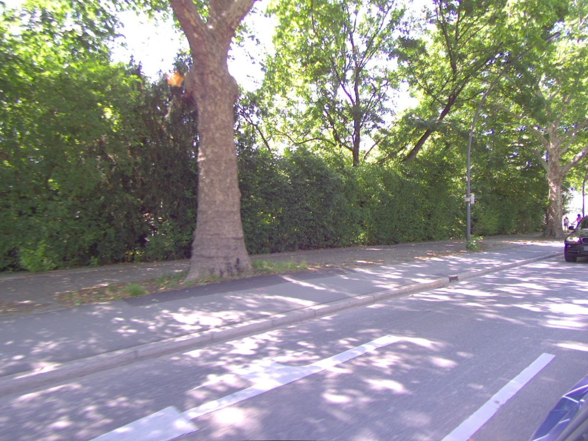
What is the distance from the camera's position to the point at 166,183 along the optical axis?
34.8ft

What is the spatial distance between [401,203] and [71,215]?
14.4 meters

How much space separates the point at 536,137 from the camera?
97.9ft

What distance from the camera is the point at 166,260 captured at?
1103 cm

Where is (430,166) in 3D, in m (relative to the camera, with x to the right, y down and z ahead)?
(7.15, -2.72, 19.46)

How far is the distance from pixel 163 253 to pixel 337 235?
7.47 meters

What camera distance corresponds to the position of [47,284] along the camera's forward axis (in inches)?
285

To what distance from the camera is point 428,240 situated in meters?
20.9

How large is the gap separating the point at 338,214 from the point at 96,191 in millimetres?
8967

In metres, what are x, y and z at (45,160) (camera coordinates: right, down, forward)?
(-5.73, -1.34, 8.19)

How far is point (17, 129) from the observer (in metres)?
7.60

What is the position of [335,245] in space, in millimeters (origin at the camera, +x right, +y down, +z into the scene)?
(1763, 1017, 15715)

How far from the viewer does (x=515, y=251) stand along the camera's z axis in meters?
16.4

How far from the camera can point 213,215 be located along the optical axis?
758cm

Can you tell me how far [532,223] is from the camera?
34057 millimetres

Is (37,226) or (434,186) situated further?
(434,186)

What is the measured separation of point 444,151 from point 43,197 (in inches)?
682

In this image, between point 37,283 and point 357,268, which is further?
point 357,268

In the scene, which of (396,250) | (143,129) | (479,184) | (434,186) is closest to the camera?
(143,129)

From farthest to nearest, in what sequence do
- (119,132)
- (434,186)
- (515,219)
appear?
(515,219) > (434,186) > (119,132)

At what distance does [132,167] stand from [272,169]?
15.9 ft

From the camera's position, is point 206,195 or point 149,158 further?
point 149,158

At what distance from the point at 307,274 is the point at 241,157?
540 cm
